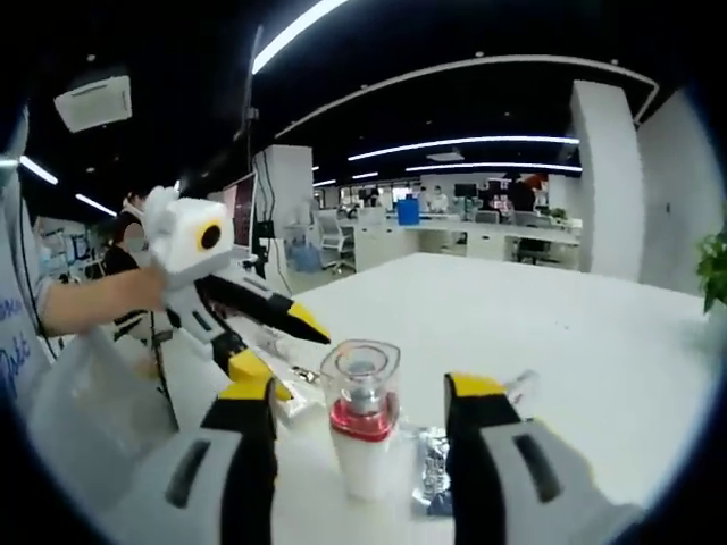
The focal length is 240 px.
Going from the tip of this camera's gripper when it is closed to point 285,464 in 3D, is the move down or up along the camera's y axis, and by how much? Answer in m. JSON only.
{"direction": "down", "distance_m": 0.146}

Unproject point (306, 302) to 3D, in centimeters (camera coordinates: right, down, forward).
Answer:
(-15.0, 8.5, 63.3)

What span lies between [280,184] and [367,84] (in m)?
2.591

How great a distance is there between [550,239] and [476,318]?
2.025 metres

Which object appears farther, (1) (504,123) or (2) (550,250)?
(1) (504,123)

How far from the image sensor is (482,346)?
1.201ft

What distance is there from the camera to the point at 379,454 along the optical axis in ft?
0.368

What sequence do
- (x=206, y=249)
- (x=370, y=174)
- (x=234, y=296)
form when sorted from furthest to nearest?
(x=370, y=174), (x=234, y=296), (x=206, y=249)

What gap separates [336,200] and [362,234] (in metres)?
2.688

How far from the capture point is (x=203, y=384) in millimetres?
292

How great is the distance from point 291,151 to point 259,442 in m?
5.147

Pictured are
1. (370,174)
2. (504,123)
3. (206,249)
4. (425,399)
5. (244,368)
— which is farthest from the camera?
(370,174)

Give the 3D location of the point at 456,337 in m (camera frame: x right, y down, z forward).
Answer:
(0.176, 0.124, 0.408)

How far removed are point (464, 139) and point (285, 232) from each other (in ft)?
12.632

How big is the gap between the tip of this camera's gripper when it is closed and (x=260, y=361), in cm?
8.3

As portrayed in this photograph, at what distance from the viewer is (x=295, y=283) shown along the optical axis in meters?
3.097

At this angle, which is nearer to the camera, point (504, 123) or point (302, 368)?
point (302, 368)

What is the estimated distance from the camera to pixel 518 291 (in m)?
0.587

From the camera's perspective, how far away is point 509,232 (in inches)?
83.96

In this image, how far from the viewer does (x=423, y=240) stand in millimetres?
3107

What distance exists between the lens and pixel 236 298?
0.654ft

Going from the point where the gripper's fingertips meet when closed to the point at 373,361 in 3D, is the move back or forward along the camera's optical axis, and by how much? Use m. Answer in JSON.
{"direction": "back", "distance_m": 0.019}

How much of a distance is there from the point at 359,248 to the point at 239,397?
10.286 feet

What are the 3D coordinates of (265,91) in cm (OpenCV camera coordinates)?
(-131.1, -245.9, 237.6)

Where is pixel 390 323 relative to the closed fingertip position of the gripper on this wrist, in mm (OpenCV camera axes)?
(50, 54, 368)

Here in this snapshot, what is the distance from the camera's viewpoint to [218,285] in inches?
7.65

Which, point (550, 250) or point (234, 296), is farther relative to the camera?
point (550, 250)
